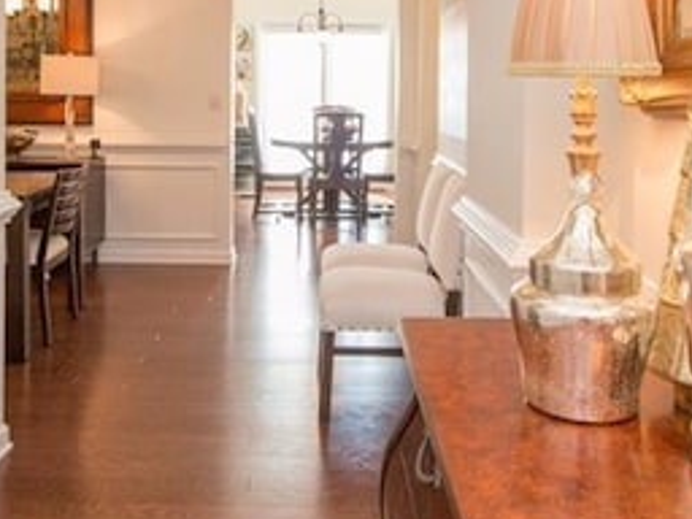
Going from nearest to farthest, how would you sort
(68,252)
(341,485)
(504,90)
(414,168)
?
(504,90) → (341,485) → (68,252) → (414,168)

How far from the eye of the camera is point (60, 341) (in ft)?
13.8

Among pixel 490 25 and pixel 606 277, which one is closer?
pixel 606 277

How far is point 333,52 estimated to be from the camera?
10.4 metres

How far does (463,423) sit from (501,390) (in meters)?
0.13

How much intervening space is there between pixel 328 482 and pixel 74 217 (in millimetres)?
2483

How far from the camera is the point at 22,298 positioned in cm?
385

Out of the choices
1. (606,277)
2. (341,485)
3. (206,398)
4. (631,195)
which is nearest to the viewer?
(606,277)

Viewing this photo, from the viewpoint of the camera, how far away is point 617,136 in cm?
174

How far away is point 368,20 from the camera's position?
33.5 feet

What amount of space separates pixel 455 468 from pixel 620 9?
0.72m

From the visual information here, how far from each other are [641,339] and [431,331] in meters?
0.47

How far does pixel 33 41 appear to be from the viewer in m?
5.71

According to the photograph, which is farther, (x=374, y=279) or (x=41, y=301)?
(x=41, y=301)

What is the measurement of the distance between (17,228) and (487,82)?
95.8 inches

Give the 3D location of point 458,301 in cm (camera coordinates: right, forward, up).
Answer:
(44, 328, -15)

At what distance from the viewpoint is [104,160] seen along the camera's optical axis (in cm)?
585

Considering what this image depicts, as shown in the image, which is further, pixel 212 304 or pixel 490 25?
pixel 212 304

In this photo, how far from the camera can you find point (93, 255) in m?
5.71

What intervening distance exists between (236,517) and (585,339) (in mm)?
1780

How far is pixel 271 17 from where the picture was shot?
1013 centimetres

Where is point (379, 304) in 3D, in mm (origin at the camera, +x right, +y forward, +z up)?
(127, 3147, -153)

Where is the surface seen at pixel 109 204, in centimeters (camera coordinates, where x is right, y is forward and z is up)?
(-172, 593, 42)
